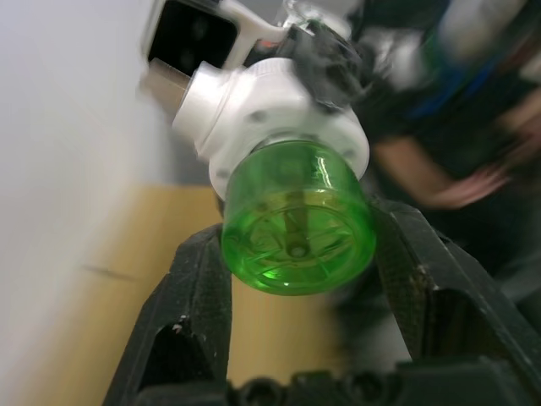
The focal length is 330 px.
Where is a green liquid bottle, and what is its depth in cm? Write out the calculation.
Position in the image: (297, 236)
Opposite edges: (298, 141), (298, 294)
Apparent size = 294 - 141 = 153 px
True size: about 4.7 cm
Depth = focal length * true size / apparent size = 330 * 4.7 / 153 = 10.1 cm
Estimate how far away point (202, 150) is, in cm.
11.7
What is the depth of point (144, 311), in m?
0.066
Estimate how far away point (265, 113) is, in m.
0.106
